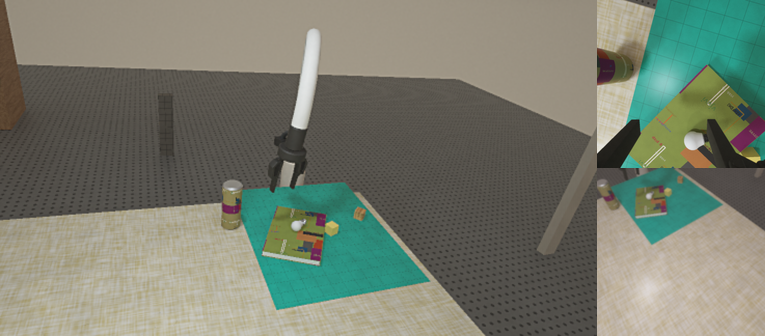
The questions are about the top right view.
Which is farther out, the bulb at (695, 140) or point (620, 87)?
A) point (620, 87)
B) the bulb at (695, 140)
A)
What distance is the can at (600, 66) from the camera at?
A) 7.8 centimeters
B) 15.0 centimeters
B)
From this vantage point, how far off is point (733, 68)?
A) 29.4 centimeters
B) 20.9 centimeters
B)
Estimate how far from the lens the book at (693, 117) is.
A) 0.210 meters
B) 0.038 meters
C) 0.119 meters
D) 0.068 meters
A)
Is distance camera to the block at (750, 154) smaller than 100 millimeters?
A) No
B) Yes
A)
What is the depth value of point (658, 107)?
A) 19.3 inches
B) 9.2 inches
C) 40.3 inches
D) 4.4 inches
B)
